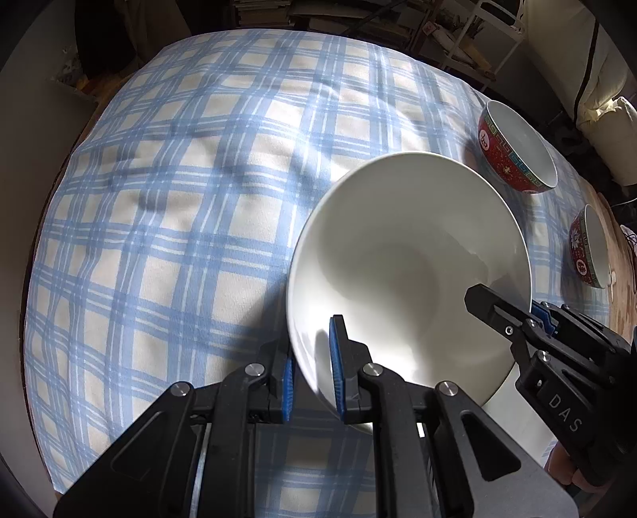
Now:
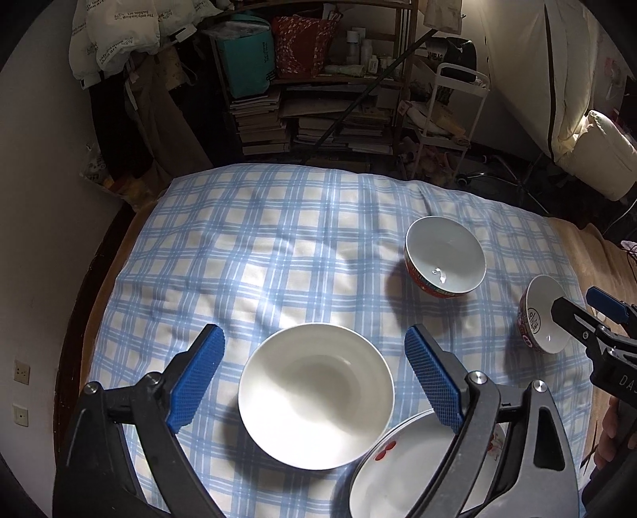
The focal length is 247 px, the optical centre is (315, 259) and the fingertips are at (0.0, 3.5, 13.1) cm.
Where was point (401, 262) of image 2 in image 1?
[470, 140]
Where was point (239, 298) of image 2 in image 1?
[262, 136]
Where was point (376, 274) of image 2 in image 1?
[450, 142]
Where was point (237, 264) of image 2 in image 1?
[259, 99]
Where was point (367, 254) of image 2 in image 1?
[435, 119]
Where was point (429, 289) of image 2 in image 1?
[515, 172]
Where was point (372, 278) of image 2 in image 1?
[447, 145]
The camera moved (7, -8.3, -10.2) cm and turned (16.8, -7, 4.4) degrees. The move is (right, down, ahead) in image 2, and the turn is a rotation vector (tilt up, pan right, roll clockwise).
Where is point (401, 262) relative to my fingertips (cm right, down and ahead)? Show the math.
In image 1: (470, 140)
Lens distortion: too large to triangulate
Depth ≈ 31.5 cm
Right of the camera ≈ 11.5 cm
Down from the camera ≈ 0.4 cm
Offset = (right, down, depth) − fingertips = (11.5, 0.4, 31.5) − (0.0, 3.5, 13.1) = (11.5, -3.1, 18.4) cm
Would closing now pinch that exact spot? no
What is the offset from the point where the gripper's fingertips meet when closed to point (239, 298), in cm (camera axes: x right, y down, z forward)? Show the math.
In image 1: (262, 136)
Lens distortion: too large to triangulate
Depth ≈ 28.8 cm
Right of the camera ≈ -9.3 cm
Down from the camera ≈ 4.8 cm
Offset = (right, down, depth) − fingertips = (-9.3, 4.8, 28.8) − (0.0, 3.5, 13.1) = (-9.3, 1.3, 15.7) cm
Would closing now pinch that exact spot? no
